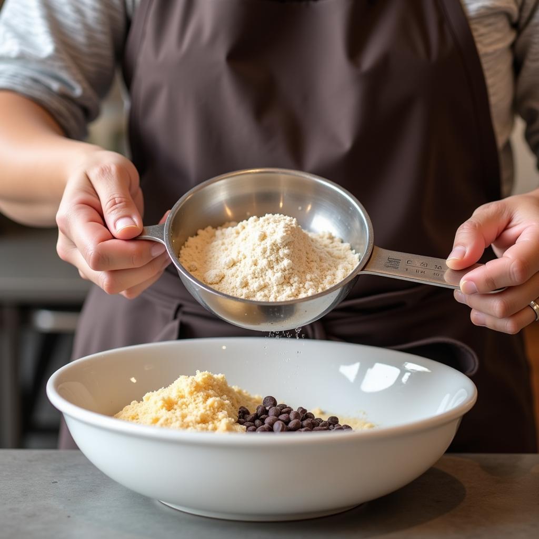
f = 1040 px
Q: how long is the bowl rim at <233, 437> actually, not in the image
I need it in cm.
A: 26.9 centimeters
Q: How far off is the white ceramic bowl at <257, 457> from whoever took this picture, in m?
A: 0.669 meters
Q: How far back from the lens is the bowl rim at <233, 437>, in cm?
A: 66.1 centimeters
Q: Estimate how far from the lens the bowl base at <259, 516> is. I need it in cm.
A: 71.5 centimeters
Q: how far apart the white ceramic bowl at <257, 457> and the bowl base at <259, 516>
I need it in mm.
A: 67 millimeters
